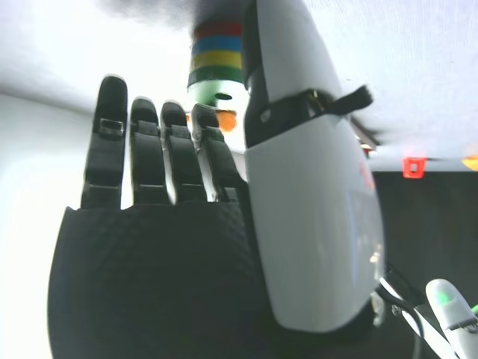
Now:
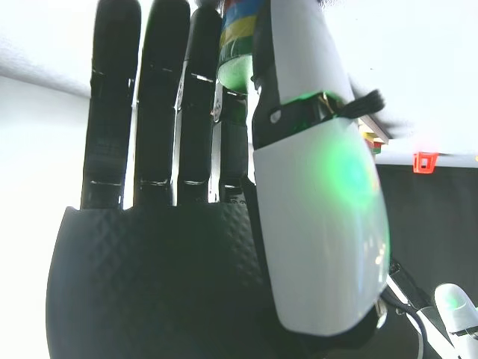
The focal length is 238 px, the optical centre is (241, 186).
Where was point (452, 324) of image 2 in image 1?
[445, 319]
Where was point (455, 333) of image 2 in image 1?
[449, 328]
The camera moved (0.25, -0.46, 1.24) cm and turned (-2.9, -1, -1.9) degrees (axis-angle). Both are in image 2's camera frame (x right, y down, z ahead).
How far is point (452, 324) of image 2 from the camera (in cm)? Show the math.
In image 1: (445, 319)
Lens distortion: too large to triangulate
Depth by eye ≈ 24.6 cm
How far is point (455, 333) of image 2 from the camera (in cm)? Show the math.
In image 1: (449, 328)
Lens distortion: too large to triangulate
Depth by eye ≈ 24.6 cm
